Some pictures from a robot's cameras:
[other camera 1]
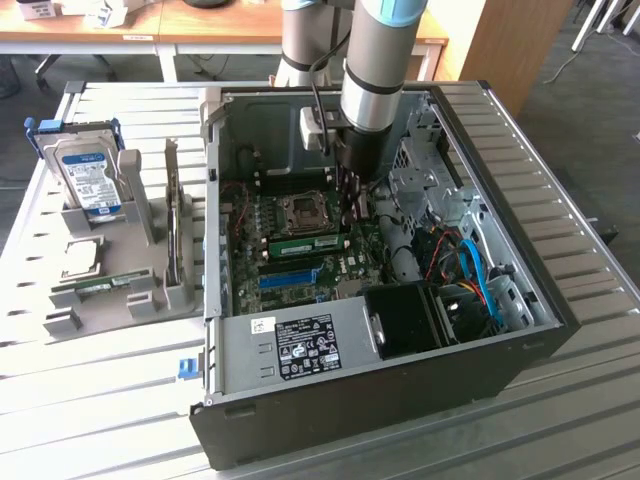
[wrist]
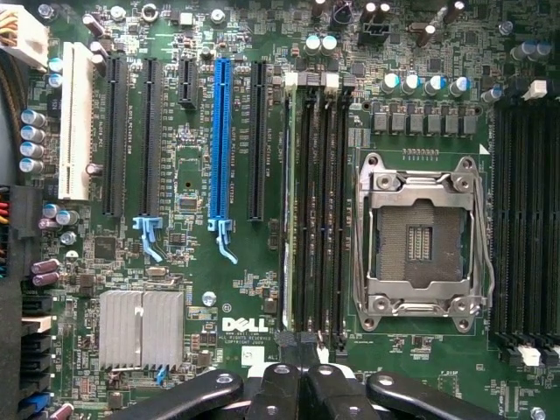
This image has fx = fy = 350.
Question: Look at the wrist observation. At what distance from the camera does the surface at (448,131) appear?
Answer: The estimated depth of the surface at (448,131) from the camera is 19.6 centimeters.

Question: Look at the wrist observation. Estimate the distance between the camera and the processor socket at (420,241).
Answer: The estimated depth of the processor socket at (420,241) from the camera is 19.9 centimeters.

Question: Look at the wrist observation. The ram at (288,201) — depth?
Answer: From where the picture was taken, the ram at (288,201) is about 18.8 centimeters away.

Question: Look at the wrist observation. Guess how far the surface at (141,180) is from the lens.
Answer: Seen from the camera, the surface at (141,180) lies at a depth of 19.2 centimeters.

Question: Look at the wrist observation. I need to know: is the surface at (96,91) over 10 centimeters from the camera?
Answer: Yep.

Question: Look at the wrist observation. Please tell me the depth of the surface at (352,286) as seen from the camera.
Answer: The surface at (352,286) appears at a camera distance of 19.8 centimeters.

